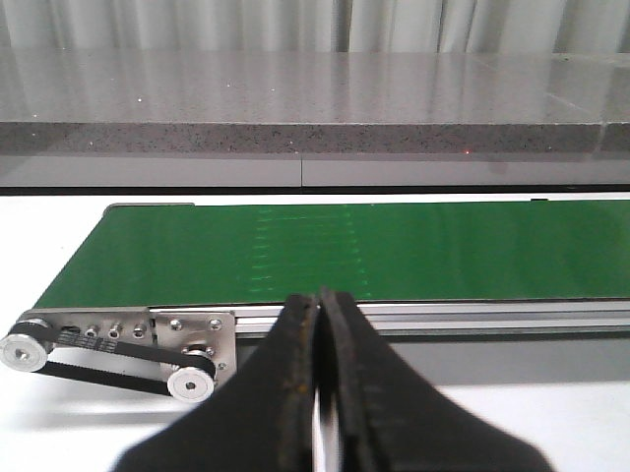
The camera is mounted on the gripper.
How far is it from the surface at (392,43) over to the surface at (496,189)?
About 0.639 m.

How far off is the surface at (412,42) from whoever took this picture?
About 1.158 m.

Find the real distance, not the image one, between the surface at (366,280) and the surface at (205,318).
About 0.110 m.

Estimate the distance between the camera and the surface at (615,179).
About 0.645 m.

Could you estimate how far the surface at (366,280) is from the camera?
About 0.333 m.

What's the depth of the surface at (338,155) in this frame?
About 0.617 m.

